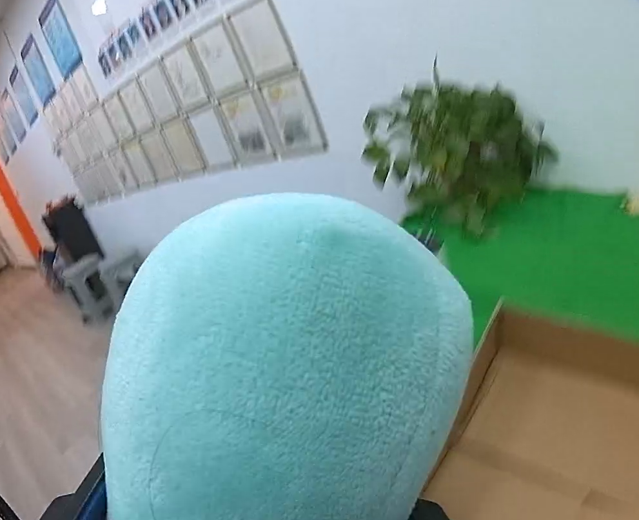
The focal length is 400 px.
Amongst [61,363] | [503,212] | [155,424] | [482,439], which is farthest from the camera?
[61,363]

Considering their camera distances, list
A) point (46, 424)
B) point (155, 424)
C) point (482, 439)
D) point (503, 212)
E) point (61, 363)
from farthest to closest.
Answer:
point (61, 363)
point (46, 424)
point (503, 212)
point (482, 439)
point (155, 424)

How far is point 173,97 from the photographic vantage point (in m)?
1.793

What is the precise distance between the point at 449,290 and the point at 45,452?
2.289 metres

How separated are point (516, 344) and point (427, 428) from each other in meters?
0.485

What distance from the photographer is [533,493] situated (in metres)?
0.301

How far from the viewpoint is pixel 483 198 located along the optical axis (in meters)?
0.960

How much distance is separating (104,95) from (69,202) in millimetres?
1307

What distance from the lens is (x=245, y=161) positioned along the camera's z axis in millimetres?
1749

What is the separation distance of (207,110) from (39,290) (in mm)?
4246

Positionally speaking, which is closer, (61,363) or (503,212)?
(503,212)

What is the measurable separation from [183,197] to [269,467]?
225.2 cm

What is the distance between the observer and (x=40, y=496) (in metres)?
1.273

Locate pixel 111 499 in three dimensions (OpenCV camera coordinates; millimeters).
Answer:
(-45, 52, 67)

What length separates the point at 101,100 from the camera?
6.967 feet

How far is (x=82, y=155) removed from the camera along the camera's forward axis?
262.0 cm

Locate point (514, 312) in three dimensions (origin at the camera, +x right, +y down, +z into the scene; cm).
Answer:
(25.8, 5.4, 47.4)

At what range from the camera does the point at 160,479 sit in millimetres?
63

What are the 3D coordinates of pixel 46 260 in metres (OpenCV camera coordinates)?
(-3.087, -0.145, 3.805)

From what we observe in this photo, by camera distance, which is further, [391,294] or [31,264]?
[31,264]

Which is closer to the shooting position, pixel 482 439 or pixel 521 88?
pixel 482 439

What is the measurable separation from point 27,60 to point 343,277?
12.346 ft

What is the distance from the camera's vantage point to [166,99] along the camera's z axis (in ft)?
5.989
